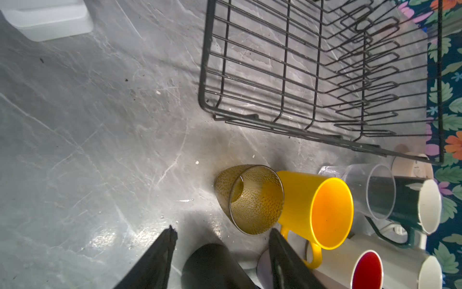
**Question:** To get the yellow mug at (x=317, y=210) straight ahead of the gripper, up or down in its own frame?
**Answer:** Down.

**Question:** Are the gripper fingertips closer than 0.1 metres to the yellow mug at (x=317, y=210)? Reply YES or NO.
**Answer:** NO.

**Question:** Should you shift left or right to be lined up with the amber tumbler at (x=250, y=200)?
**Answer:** Right.

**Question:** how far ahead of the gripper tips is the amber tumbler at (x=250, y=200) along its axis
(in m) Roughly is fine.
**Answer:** 0.12 metres.

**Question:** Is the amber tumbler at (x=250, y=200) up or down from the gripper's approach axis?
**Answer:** Down.

